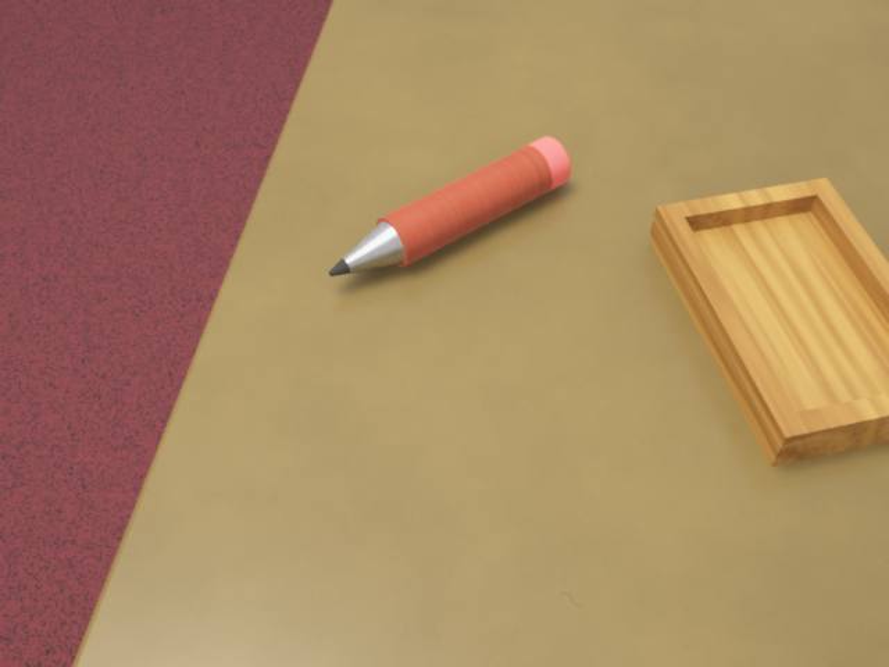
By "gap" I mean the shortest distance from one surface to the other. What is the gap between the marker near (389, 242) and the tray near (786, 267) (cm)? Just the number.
4

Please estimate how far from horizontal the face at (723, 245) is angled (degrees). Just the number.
0

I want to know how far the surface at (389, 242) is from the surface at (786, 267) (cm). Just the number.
13

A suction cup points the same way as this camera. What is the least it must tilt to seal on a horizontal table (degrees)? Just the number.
40

